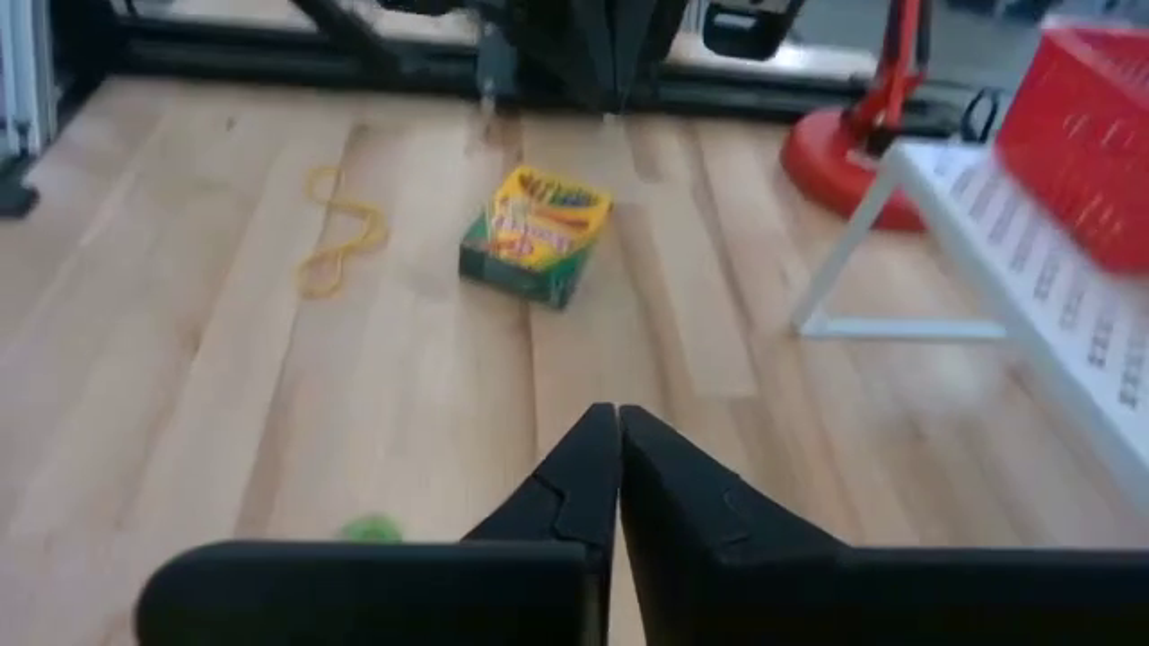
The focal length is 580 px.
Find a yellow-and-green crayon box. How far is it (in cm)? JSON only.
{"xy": [534, 235], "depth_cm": 37.1}
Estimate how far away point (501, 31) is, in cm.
24.3
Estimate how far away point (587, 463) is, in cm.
7.9
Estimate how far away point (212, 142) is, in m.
0.435
